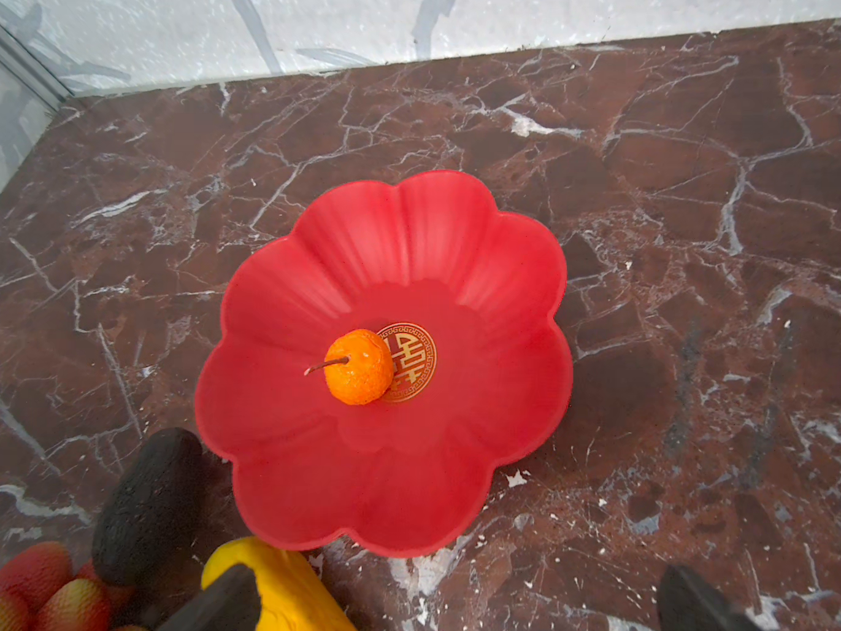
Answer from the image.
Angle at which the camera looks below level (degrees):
57
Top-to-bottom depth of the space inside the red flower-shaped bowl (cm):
5
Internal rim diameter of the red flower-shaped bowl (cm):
23
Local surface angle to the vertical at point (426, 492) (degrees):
49
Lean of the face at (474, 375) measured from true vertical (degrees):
78
